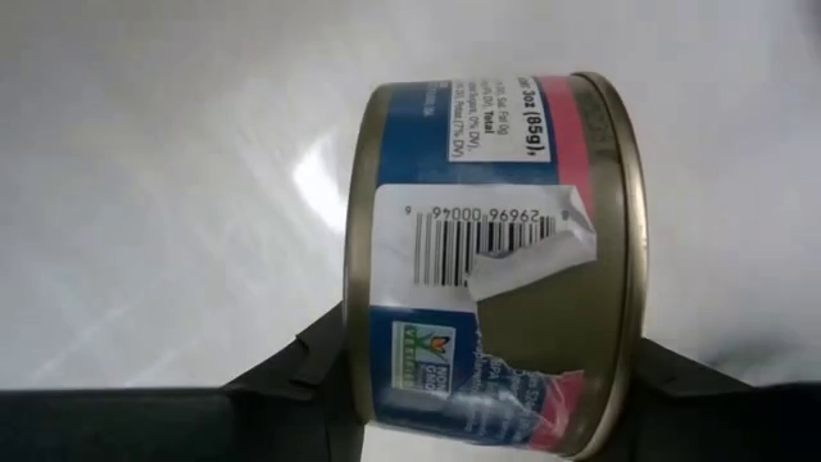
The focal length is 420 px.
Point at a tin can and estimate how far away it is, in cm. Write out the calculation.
Location: (497, 370)
Endpoints: (345, 260), (646, 267)
Apparent span = √((646 − 345)² + (267 − 260)²) = 301 px
Physical span ≈ 4.9 cm
Distance from the camera = focal length × physical span / apparent span = 420 × 4.9 / 301 = 6.8 cm
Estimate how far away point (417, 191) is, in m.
0.071
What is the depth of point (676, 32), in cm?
20.9
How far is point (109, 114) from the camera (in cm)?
21.9
